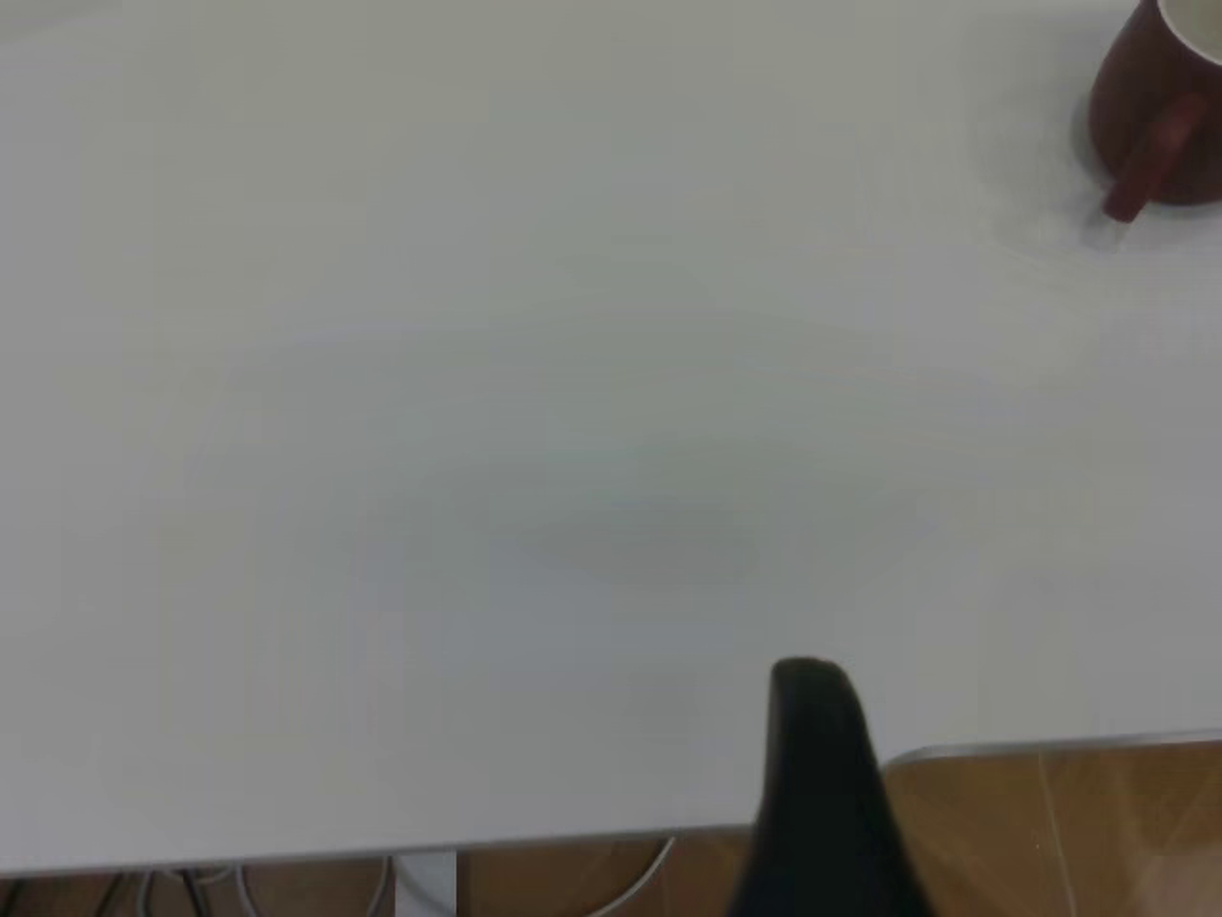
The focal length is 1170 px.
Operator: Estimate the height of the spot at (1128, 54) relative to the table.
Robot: 59 millimetres
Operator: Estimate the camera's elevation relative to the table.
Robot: 461 millimetres
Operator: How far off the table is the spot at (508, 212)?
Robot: 0 millimetres
